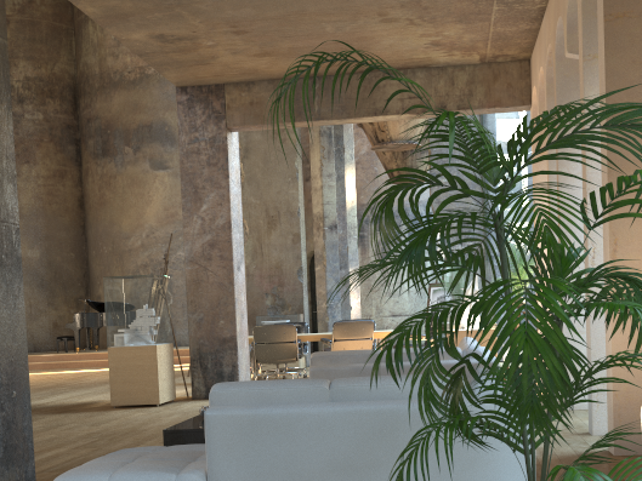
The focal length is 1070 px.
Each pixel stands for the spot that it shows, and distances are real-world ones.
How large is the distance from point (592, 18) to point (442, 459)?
15.6 ft

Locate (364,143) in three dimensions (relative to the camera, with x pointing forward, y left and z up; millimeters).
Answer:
(26675, -1059, 2325)

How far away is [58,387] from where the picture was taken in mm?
17219

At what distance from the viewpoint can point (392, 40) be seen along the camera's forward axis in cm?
1172

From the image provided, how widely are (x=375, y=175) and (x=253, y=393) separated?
22262 mm

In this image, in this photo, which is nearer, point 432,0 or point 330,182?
point 432,0

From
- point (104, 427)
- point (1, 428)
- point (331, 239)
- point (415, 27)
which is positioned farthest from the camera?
point (331, 239)

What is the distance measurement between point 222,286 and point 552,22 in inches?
203

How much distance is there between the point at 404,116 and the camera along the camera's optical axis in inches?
519

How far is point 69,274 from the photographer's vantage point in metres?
28.6

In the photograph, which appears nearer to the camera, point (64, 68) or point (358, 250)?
point (358, 250)

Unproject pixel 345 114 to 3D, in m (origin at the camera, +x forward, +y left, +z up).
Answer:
(13.15, -0.29, 1.49)

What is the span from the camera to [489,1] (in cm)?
1047

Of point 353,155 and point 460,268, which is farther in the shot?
point 353,155

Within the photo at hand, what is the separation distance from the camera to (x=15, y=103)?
28203 millimetres

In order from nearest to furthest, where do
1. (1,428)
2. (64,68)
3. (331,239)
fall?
(1,428)
(331,239)
(64,68)

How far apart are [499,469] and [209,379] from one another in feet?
30.3

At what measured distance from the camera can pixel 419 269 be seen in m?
3.34

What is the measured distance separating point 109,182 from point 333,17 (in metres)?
17.9

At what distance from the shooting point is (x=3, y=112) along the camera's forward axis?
260 inches

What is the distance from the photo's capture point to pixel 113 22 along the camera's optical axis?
34.4ft

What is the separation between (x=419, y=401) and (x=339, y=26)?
8.04m

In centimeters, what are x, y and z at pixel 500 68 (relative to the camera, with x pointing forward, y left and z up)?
(1296, -210, 199)
